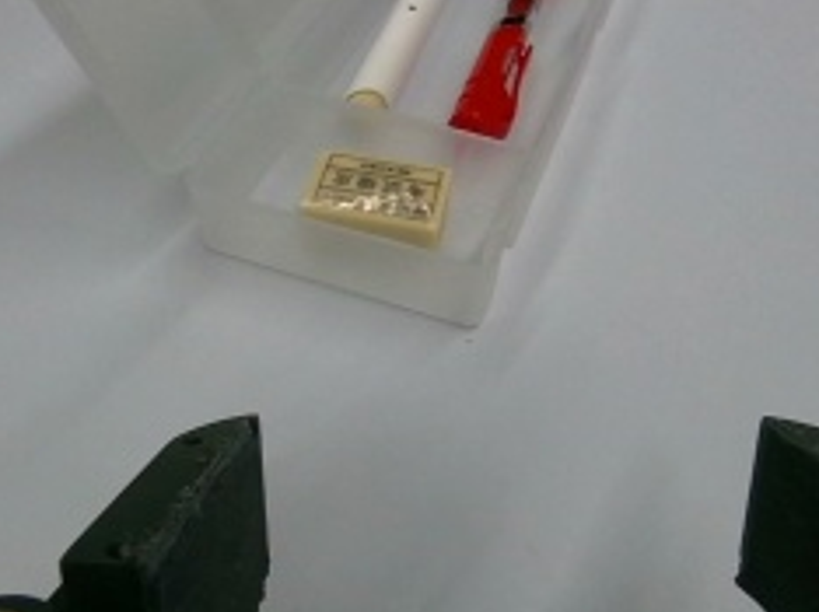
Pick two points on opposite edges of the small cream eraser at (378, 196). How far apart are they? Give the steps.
Real size ~ 3.3 cm
Opposite edges: (309, 183), (446, 210)
Size in the image = sqrt((446 - 309)**2 + (210 - 183)**2) = 140 px
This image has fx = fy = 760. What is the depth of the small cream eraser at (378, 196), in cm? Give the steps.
Distance = focal length * real size / size in the image = 760 * 3.3 / 140 = 17.9 cm
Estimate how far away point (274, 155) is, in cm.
20.3
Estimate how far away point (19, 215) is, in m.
0.19
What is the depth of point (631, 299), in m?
0.18
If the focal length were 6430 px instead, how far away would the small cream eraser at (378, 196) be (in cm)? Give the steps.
Distance = focal length * real size / size in the image = 6430 * 3.3 / 140 = 151.6 cm
